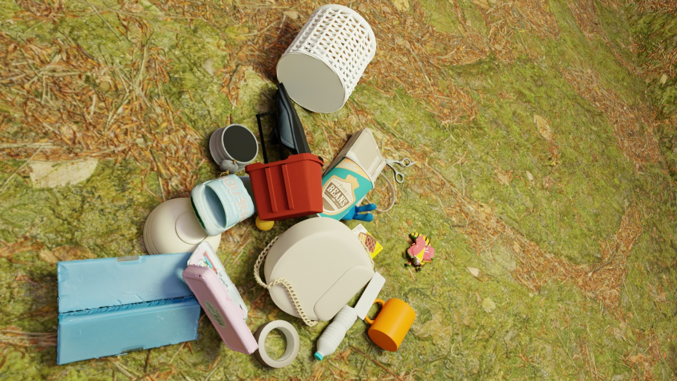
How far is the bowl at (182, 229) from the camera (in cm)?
94.3
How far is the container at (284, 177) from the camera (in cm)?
97.7
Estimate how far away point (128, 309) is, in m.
0.808
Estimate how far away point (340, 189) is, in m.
1.024
